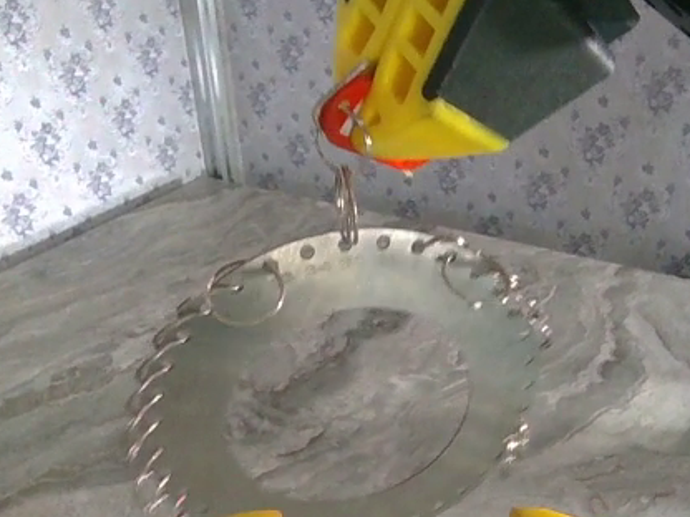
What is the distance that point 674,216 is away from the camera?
695mm

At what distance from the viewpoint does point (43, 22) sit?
2.441ft

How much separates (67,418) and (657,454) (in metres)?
0.426

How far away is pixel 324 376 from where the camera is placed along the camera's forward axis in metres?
0.518

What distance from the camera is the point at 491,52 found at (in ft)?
0.480

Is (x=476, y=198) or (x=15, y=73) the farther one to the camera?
(x=476, y=198)

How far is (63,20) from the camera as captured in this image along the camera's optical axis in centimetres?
76.3

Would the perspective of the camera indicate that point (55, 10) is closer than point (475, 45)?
No

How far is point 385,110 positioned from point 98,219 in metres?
0.737

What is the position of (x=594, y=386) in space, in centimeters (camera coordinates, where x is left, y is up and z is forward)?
(-19.5, -10.0, 49.1)

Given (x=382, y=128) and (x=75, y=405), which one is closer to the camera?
(x=382, y=128)

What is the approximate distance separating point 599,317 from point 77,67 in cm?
64.2

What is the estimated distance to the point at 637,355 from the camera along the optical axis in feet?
1.719

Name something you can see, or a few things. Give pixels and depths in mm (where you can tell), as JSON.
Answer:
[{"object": "keyring", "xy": [344, 385]}, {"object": "key", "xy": [344, 116], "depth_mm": 175}]

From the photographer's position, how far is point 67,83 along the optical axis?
77.9cm

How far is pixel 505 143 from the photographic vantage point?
0.173 meters

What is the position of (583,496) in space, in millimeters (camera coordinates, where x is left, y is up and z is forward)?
(-152, -152, 397)

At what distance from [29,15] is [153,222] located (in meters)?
0.252
